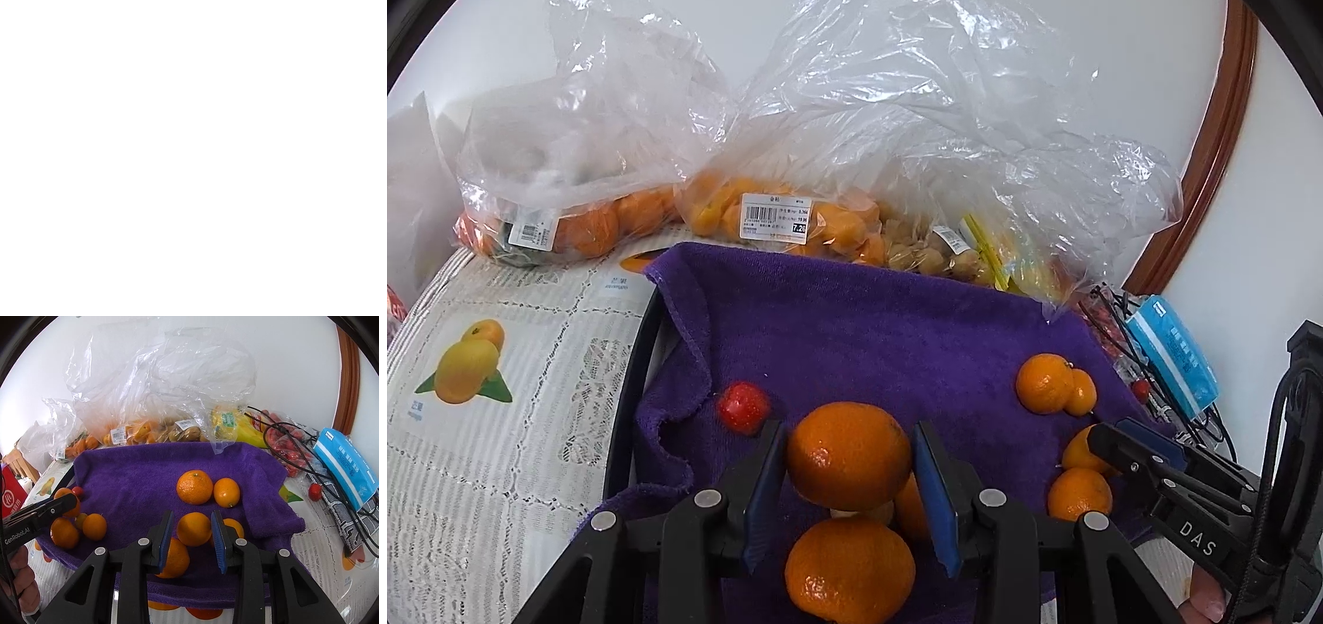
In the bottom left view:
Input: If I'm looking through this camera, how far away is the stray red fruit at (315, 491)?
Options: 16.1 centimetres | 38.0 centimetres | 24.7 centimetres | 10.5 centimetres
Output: 16.1 centimetres
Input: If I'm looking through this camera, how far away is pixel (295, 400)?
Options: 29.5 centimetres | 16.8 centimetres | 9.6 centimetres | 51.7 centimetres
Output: 29.5 centimetres
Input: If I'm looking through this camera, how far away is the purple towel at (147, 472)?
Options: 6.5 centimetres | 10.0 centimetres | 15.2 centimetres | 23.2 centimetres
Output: 23.2 centimetres
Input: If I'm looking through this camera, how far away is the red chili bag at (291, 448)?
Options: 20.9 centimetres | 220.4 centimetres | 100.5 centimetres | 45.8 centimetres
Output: 20.9 centimetres
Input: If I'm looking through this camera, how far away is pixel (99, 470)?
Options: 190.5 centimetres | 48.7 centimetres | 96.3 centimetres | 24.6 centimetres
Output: 24.6 centimetres
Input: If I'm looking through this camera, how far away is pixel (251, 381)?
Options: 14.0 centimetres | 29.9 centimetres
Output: 14.0 centimetres
